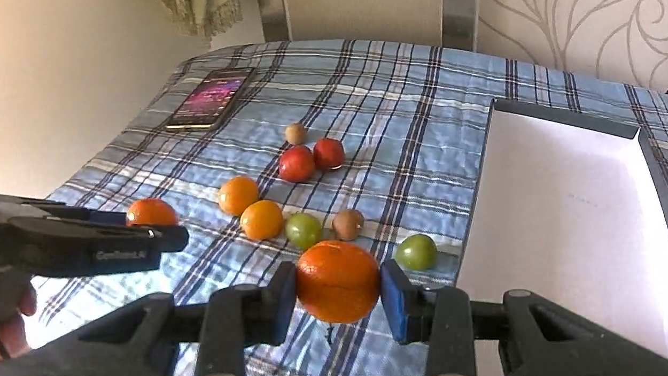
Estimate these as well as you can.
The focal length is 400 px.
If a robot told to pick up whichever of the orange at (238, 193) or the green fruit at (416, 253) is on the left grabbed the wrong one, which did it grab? the green fruit
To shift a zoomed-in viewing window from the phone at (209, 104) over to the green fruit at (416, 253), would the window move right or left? right
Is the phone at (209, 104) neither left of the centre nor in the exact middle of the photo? no
